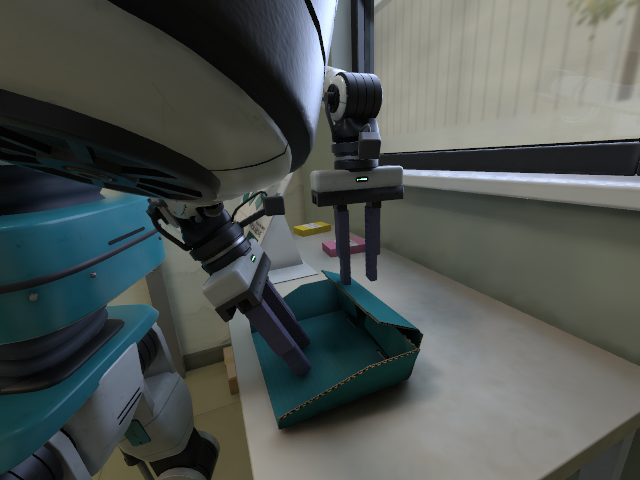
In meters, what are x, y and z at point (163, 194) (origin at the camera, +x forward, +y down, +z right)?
(0.076, -0.012, -0.042)

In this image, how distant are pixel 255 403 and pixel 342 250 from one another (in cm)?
23.1

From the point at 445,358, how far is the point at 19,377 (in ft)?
1.837

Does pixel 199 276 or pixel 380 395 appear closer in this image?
pixel 380 395

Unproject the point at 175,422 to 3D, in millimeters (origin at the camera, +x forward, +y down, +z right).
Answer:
(595, 383, -304)

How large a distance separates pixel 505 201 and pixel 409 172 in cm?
28.8

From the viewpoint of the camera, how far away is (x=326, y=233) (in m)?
1.093

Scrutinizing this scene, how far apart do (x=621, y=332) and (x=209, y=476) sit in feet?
2.769

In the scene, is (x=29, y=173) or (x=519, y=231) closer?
(x=29, y=173)

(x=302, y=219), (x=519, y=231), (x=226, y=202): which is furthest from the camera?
(x=302, y=219)

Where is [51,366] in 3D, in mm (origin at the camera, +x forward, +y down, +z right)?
(376, 168, -356)

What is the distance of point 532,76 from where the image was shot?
2022mm

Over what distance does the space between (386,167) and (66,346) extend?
50.8 centimetres

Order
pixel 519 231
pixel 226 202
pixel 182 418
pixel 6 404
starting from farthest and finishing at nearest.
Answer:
1. pixel 226 202
2. pixel 182 418
3. pixel 519 231
4. pixel 6 404

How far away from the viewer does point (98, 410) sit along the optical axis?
40.0 cm

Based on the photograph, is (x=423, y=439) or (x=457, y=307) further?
(x=457, y=307)

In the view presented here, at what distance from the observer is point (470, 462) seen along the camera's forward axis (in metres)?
0.267

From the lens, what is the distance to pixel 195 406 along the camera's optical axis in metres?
1.383

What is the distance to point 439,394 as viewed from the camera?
344mm

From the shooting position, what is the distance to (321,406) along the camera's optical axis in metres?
0.316

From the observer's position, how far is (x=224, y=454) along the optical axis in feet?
3.769

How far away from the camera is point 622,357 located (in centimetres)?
40.9

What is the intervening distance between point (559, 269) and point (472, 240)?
16.9 cm
